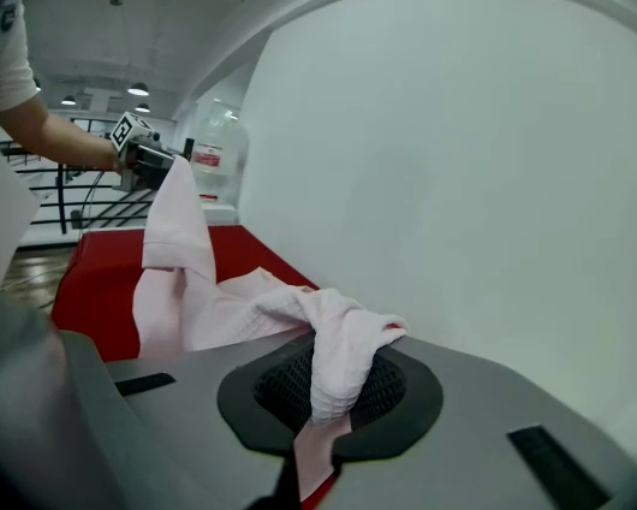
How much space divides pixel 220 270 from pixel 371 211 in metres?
0.54

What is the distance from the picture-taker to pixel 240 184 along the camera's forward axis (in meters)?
0.99

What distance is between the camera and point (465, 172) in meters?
0.32

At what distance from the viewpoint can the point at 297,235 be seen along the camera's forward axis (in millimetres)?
711

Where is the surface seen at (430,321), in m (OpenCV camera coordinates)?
(0.293, 0.183, 0.422)

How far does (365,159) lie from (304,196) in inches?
10.64

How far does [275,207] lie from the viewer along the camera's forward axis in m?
0.79

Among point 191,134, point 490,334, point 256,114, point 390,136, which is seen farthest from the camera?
point 191,134

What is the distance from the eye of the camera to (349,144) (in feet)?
1.67

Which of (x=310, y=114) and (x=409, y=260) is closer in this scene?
(x=409, y=260)

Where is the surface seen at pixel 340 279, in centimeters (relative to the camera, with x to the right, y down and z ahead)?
(7.3, 8.2, 59.9)

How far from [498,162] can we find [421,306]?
1.322 ft

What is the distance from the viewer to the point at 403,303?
0.47 m

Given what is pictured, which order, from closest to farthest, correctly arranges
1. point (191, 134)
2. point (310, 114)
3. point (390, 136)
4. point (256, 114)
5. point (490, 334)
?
1. point (490, 334)
2. point (390, 136)
3. point (310, 114)
4. point (256, 114)
5. point (191, 134)

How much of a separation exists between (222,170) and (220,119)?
268mm

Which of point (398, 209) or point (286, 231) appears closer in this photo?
point (398, 209)

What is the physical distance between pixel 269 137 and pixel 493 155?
0.89 meters

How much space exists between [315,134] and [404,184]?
39.6 centimetres

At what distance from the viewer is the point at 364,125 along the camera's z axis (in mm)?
463

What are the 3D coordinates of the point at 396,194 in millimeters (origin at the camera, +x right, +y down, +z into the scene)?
(207, -161, 442)

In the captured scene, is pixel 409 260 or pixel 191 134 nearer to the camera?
pixel 409 260

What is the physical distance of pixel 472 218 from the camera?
12.91 inches

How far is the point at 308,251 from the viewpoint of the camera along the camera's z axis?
0.68 metres
